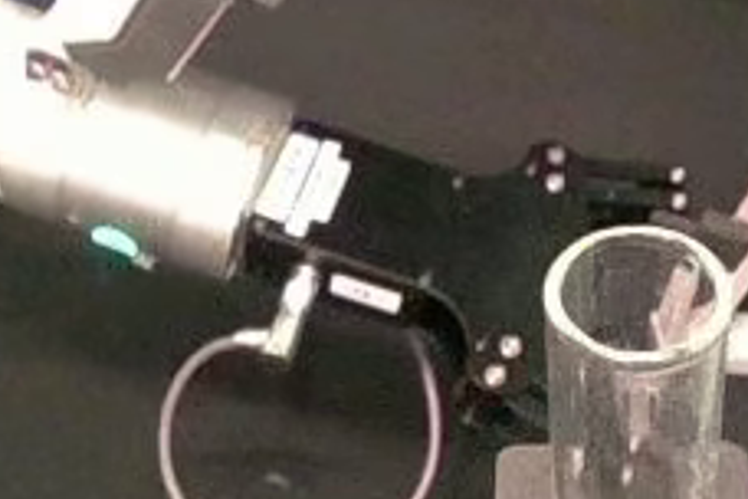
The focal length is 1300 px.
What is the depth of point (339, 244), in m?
0.37
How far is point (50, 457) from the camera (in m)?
0.43
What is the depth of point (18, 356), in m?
0.46
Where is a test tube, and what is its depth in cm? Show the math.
Location: (634, 297)
Endpoints: (556, 487), (713, 487)
Span in the image = 713 - 556 = 157 px
Actual span: about 1.9 cm
Distance from the camera = focal length * actual span / span in the image = 1300 * 1.9 / 157 = 15.7 cm
